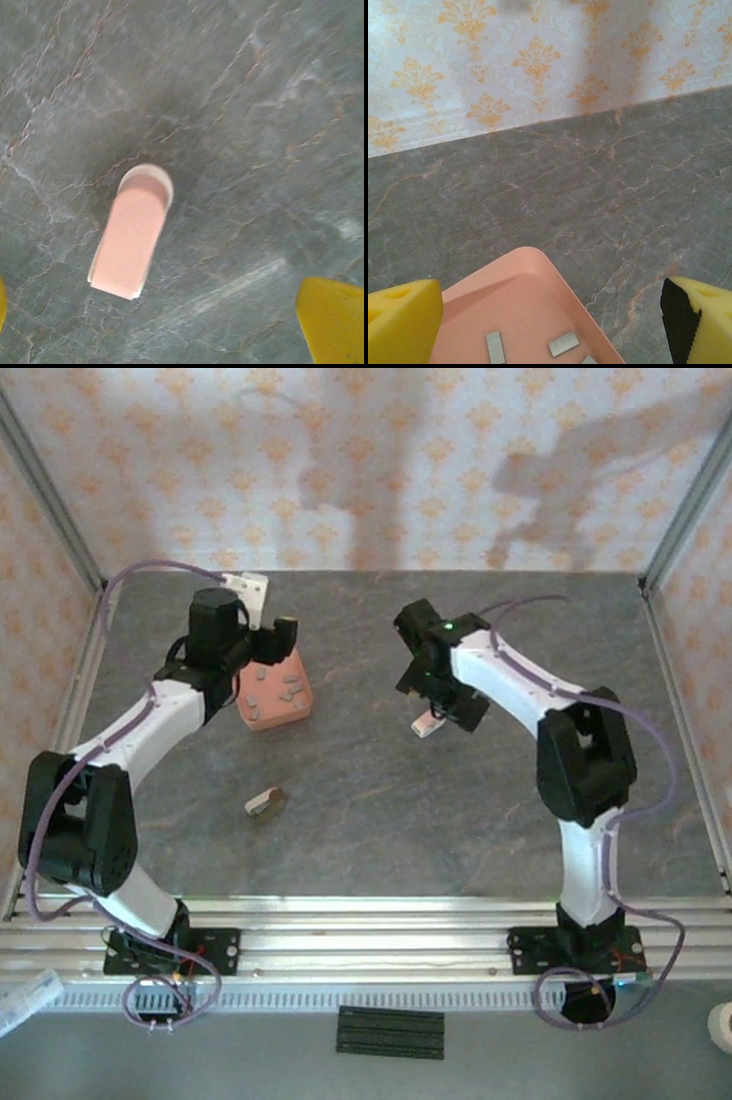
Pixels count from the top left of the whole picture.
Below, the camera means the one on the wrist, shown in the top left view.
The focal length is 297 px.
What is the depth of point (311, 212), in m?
0.15
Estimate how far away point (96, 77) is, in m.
0.15
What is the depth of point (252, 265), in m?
0.16
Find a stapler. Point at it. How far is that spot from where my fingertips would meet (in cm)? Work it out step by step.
Where the fingertips would meet: pixel (151, 291), depth ≈ 9.3 cm
Stapler: pixel (133, 231), depth ≈ 12.3 cm
Forward = object depth - fingertip depth = 12.3 - 9.3 = 3.0 cm
Right of the fingertips ≈ -0.8 cm
Down from the fingertips ≈ -1.4 cm
Straight-line distance = sqrt(forward^2 + right^2 + down^2) = sqrt(3.0^2 + (-0.8)^2 + (-1.4)^2) = 3.4 cm
